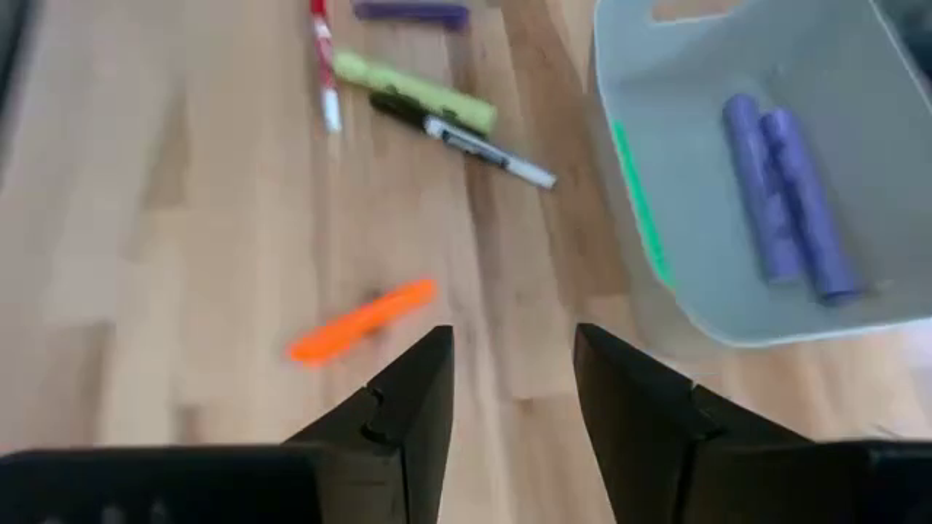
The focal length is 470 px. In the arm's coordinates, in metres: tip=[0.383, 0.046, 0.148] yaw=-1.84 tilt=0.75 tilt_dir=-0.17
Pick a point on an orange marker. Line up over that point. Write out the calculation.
Orange marker: pixel (328, 341)
Where the gripper would land: (520, 405)
Gap right in the image ≈ -0.105 m
Gap up in the image ≈ 0.033 m
Image right, in the arm's axes = (cos(yaw), sin(yaw)) = (cos(-1.84), sin(-1.84)) = (-0.266, -0.964)
Image up, in the arm's axes = (-sin(yaw), cos(yaw)) = (0.964, -0.266)
Move = gap right · image right + gap up · image up = -0.105 · (-0.266, -0.964) + 0.033 · (0.964, -0.266) = (0.060, 0.092) m
Target = tip + move = (0.383, 0.046) + (0.060, 0.092) = (0.443, 0.138) m
Distance to move = √(0.060² + 0.092²) = 0.110 m
Already lined up (within 0.02 m)? 0.110 ≥ 0.02, so no
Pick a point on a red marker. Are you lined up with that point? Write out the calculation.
Red marker: pixel (331, 106)
Where the gripper would land: (520, 405)
Gap right in the image ≈ -0.120 m
Gap up in the image ≈ 0.192 m
Image right, in the arm's axes = (cos(yaw), sin(yaw)) = (cos(-1.84), sin(-1.84)) = (-0.266, -0.964)
Image up, in the arm's axes = (-sin(yaw), cos(yaw)) = (0.964, -0.266)
Move = gap right · image right + gap up · image up = -0.120 · (-0.266, -0.964) + 0.192 · (0.964, -0.266) = (0.217, 0.065) m
Target = tip + move = (0.383, 0.046) + (0.217, 0.065) = (0.600, 0.111) m
Distance to move = √(0.217² + 0.065²) = 0.227 m
Lined up (within 0.02 m)? 0.227 ≥ 0.02, so no
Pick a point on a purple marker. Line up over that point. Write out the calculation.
Purple marker: pixel (765, 204)
Where the gripper would land: (520, 405)
Gap right in the image ≈ 0.142 m
Gap up in the image ≈ 0.107 m
Image right, in the arm's axes = (cos(yaw), sin(yaw)) = (cos(-1.84), sin(-1.84)) = (-0.266, -0.964)
Image up, in the arm's axes = (-sin(yaw), cos(yaw)) = (0.964, -0.266)
Move = gap right · image right + gap up · image up = 0.142 · (-0.266, -0.964) + 0.107 · (0.964, -0.266) = (0.065, -0.165) m
Target = tip + move = (0.383, 0.046) + (0.065, -0.165) = (0.448, -0.119) m
Distance to move = √(0.065² + (-0.165)²) = 0.177 m
Already lined up (within 0.02 m)? 0.177 ≥ 0.02, so no
